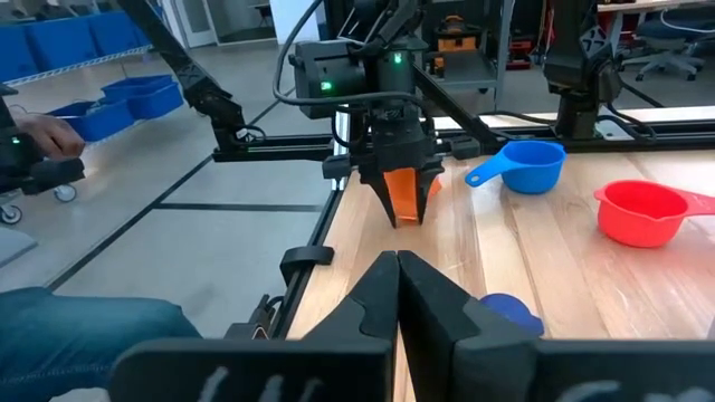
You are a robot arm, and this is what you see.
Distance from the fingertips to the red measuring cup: 36.2 cm.
